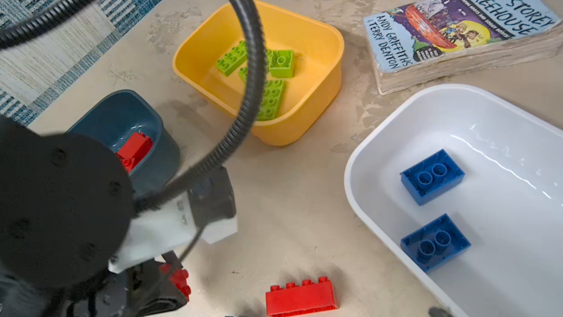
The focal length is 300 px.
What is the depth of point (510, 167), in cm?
30.2
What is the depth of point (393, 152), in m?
0.332
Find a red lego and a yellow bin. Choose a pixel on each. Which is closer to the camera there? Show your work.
Red lego: pixel (310, 298), depth ≈ 28.3 cm
Yellow bin: pixel (316, 40), depth ≈ 42.2 cm
Compare the depths: 28.3 < 42.2
Closer to the camera: red lego
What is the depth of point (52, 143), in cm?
12.2
